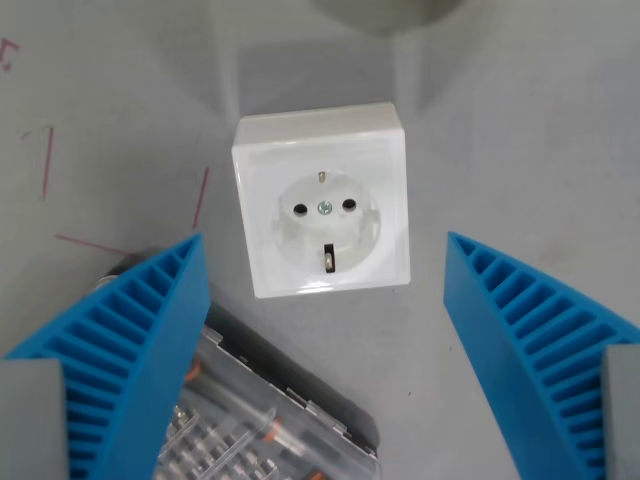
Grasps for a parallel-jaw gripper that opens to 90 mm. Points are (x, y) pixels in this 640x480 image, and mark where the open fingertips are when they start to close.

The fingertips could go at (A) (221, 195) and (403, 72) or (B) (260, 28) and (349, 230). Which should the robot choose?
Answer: A

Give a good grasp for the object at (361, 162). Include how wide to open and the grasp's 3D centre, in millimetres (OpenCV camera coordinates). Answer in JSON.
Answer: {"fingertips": [[224, 204], [426, 183]], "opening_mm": 83, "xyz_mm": [1, -22, 247]}

